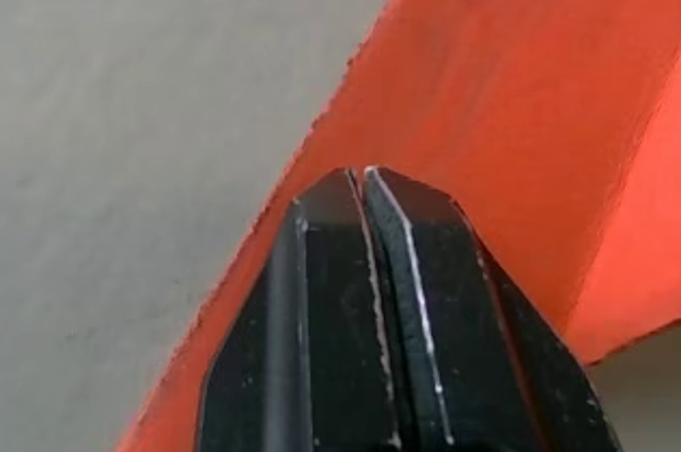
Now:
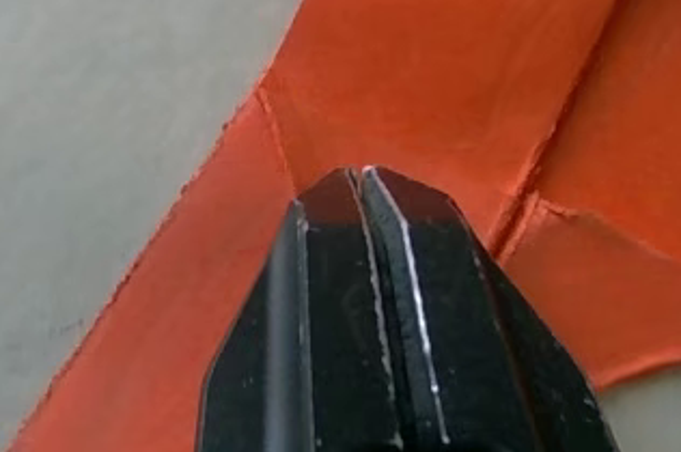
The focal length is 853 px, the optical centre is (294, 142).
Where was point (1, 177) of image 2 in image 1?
[111, 143]
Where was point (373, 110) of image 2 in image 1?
[495, 71]
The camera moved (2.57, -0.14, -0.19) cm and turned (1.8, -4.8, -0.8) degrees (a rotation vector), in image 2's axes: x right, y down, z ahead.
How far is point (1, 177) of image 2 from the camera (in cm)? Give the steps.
In image 1: (111, 143)
Lens distortion: small
Without the rotation = (111, 143) rotated by (-1.8, 4.8, 0.8) degrees = (184, 168)
Parallax in x = 184 − 1 = 183 px
Pixels from centre = 184 − 294 = -110 px
Depth = (focal length × move right − pixels from centre × move ahead) / parallax = (853 × 2.57 − (-110) × (-0.19)) / 183 = (2192.21 − 20.9) / 183 = 2171.31 / 183 = 11.9 cm
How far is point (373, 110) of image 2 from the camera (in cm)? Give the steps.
In image 1: (495, 71)
Lens distortion: small
Without the rotation = (495, 71) rotated by (-1.8, 4.8, 0.8) degrees = (572, 100)
Parallax in x = 572 − 373 = 199 px
Pixels from centre = 572 − 294 = 278 px
Depth = (focal length × move right − pixels from centre × move ahead) / parallax = (853 × 2.57 − 278 × (-0.19)) / 199 = (2192.21 − (-52.82)) / 199 = 2245.03 / 199 = 11.3 cm
